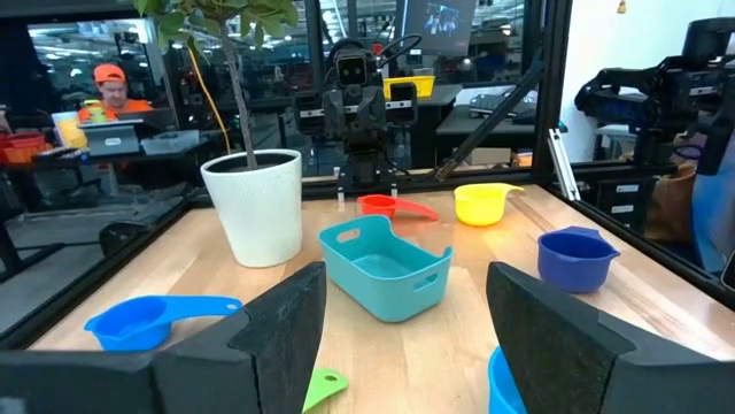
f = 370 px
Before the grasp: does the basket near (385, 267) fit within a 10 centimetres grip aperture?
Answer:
no
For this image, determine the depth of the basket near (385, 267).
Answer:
Somewhere near 48.9 centimetres.
